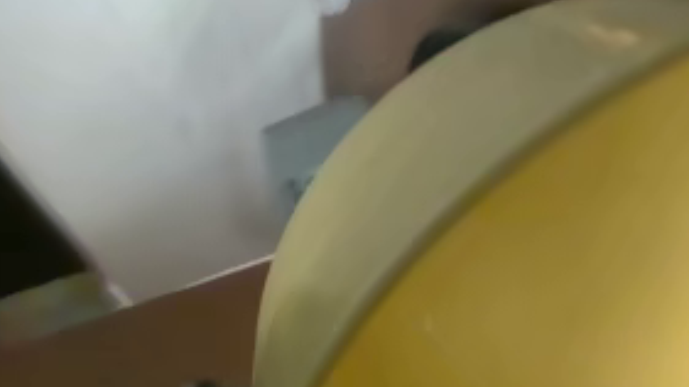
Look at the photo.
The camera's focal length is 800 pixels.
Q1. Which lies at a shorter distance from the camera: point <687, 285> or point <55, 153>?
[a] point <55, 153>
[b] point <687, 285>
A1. [b] point <687, 285>

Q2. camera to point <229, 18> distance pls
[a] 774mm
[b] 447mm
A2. [a] 774mm

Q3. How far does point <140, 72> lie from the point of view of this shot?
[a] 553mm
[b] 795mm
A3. [b] 795mm

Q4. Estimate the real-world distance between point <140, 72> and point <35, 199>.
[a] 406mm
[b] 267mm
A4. [b] 267mm

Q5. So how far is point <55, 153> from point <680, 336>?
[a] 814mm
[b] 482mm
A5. [a] 814mm

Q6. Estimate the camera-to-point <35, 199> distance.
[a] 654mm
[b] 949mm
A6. [b] 949mm

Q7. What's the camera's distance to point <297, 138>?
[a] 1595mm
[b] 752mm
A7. [b] 752mm

